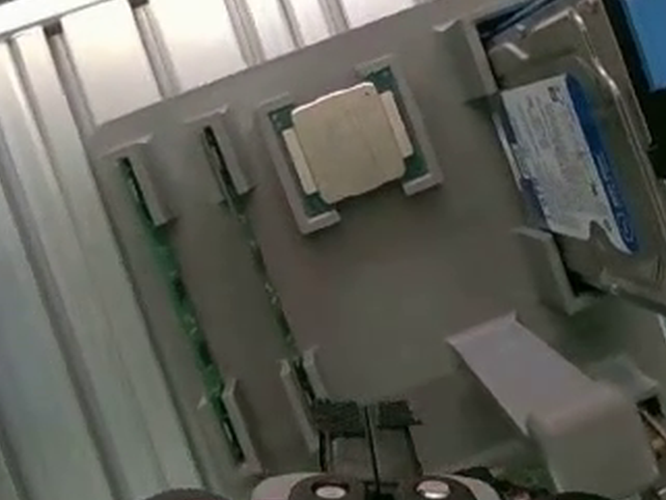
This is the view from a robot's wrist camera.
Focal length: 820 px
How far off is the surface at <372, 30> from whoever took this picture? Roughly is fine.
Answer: 0.35 meters
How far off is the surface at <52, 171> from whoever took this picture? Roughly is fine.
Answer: 0.36 meters
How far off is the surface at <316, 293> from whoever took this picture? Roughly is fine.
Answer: 0.36 meters
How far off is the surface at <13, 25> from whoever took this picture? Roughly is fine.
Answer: 0.35 meters
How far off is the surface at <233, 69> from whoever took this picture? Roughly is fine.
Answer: 0.35 meters
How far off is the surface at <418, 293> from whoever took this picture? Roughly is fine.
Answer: 0.36 meters
